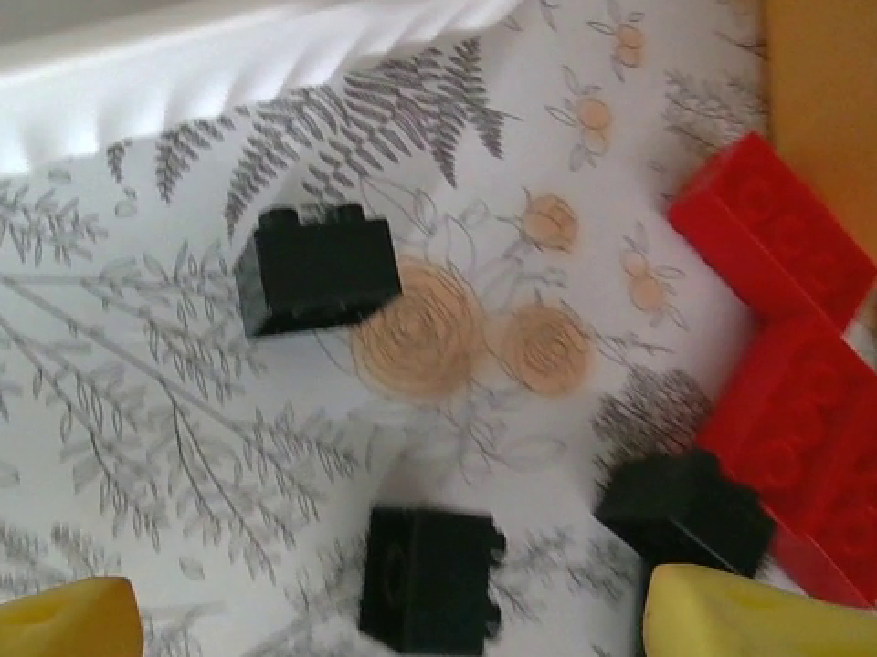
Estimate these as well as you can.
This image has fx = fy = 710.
To place the white tub at (154, 19) at the black brick at (432, 583), the robot would have to move it horizontally to the right in the image.
The way the white tub at (154, 19) must go, vertically in the frame, to land at the black brick at (432, 583) is down.
